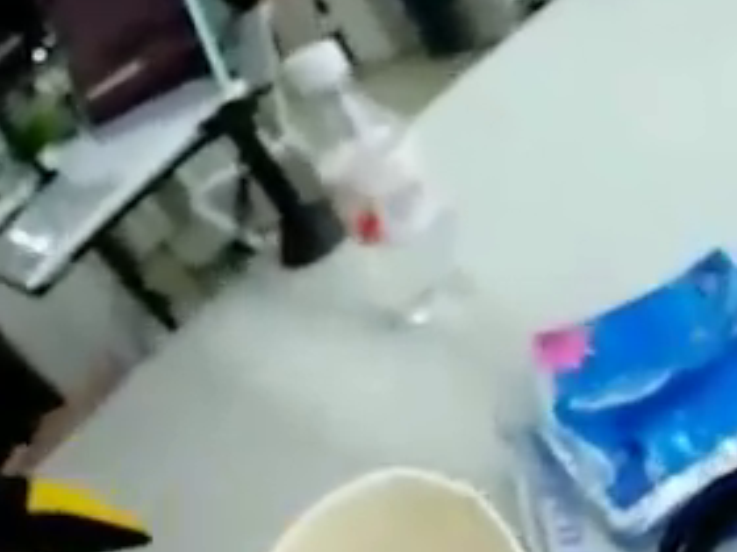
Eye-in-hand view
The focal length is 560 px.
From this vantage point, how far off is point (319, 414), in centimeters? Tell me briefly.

The distance between the lens and point (319, 414) is 32.0 cm.

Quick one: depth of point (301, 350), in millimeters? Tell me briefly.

The distance from the camera to point (301, 350) is 379 mm.

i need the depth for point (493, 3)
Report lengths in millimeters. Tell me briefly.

The range from the camera to point (493, 3) is 2981 mm.

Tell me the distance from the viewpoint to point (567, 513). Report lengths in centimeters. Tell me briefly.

The camera sees point (567, 513) at a depth of 18.9 cm.

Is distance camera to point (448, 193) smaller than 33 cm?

No

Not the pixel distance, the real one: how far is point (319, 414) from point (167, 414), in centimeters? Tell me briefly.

In the real scene, point (319, 414) and point (167, 414) are separated by 13.7 cm, point to point.

